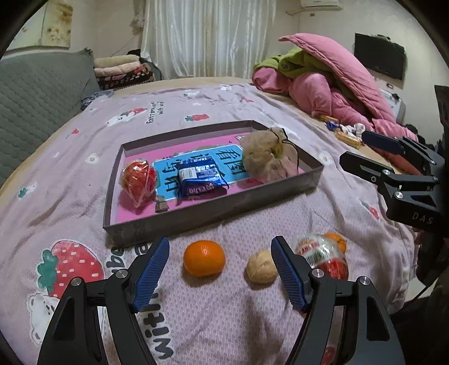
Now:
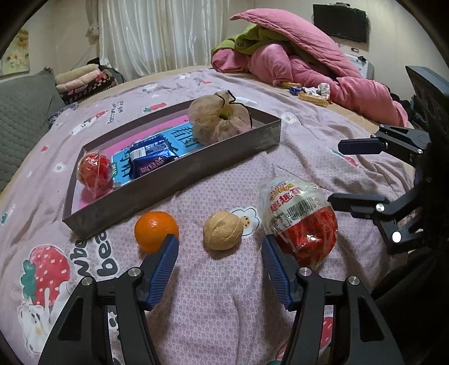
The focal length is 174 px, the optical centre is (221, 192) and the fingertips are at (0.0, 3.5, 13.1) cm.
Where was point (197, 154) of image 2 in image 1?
[249, 191]
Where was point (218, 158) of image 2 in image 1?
[266, 196]
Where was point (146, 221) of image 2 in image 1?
[198, 249]
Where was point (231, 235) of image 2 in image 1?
[273, 274]
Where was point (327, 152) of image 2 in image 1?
[357, 203]
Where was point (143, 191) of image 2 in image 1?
[192, 216]
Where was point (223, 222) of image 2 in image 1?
[269, 262]
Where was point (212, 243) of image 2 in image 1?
[255, 277]
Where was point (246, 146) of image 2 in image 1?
[290, 187]
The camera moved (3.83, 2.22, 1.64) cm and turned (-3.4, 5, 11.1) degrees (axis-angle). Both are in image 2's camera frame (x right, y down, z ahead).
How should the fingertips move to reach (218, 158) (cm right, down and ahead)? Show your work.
In image 1: (266, 196)
Lens distortion: small
With the camera's turn undone = (266, 196) rotated by (3.4, -5, -11.1) degrees = (249, 179)
Disparity in x = 249 − 218 = 31 px
Pixels from centre = 249 − 221 = 28 px
Depth = (focal length × move right − pixels from centre × move ahead) ÷ disparity = (174 × 3.83 − 28 × 1.64) ÷ 31 = (666.42 − 45.92) ÷ 31 = 620.5 ÷ 31 = 20.0 cm
Right of the camera = (x − centre x) × depth ÷ focal length = (218 − 221) × 20.0 ÷ 174 = -0.3 cm
Down from the camera = (y − centre y) × depth ÷ focal length = (158 − 192) × 20.0 ÷ 174 = -3.9 cm
Offset = (right, down, depth) − fingertips = (-0.3, -3.9, 20.0) − (0.0, 3.5, 13.1) = (-0.3, -7.4, 6.9) cm
Between the fingers? no
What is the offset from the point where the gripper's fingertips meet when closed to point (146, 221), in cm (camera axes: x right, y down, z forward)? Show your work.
In image 1: (198, 249)
Lens distortion: too large to triangulate
Depth by eye ≈ 13.1 cm
Right of the camera ≈ -6.1 cm
Down from the camera ≈ 2.4 cm
Offset = (right, down, depth) − fingertips = (-6.1, 2.4, 13.1) − (0.0, 3.5, 13.1) = (-6.1, -1.1, 0.0) cm
Between the fingers? no
